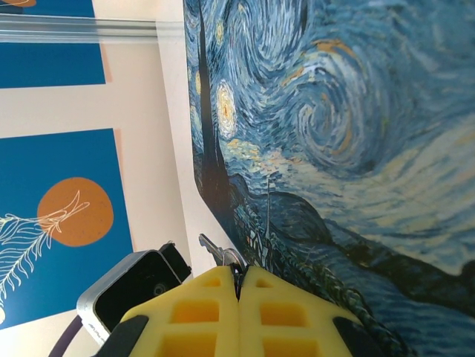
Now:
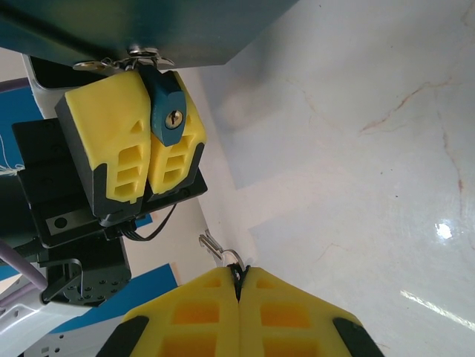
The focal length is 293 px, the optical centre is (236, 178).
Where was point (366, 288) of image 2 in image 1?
out of view
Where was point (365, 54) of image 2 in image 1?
out of view
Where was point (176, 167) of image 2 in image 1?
out of view
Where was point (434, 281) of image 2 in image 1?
out of view
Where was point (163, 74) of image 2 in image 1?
moved
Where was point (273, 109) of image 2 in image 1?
hidden
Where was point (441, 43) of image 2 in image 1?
out of view
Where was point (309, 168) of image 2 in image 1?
out of view
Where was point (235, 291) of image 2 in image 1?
on the gripper
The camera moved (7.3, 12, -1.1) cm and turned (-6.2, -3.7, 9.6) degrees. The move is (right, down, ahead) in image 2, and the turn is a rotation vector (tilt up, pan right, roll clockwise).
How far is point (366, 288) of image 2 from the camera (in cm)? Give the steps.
Same point in image 1: out of view, so can't triangulate
Depth ≈ 17.1 cm
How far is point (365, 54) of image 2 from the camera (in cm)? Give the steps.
Same point in image 1: out of view, so can't triangulate
Depth ≈ 11.4 cm
